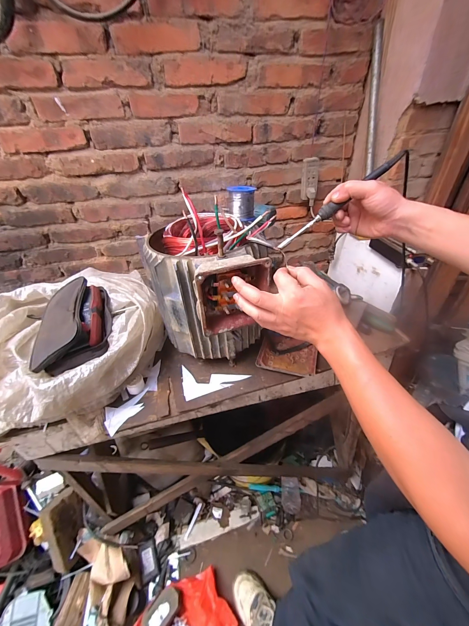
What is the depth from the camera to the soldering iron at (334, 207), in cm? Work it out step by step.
Edge pixels: (279, 250), (406, 149)
Physical span across the view ~ 25.8 cm
Span in pixels = sqrt((406 - 279)**2 + (250 - 149)**2) = 162 px
Focal length ~ 250 px
Depth = focal length * physical span / span in pixels = 250 * 25.8 / 162 = 39.8 cm
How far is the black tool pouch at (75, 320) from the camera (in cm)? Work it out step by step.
Edge pixels: (72, 280), (71, 369)
Physical span across the view ~ 18.6 cm
Span in pixels = sqrt((72 - 71)**2 + (369 - 280)**2) = 89 px
Depth = focal length * physical span / span in pixels = 250 * 18.6 / 89 = 52.2 cm
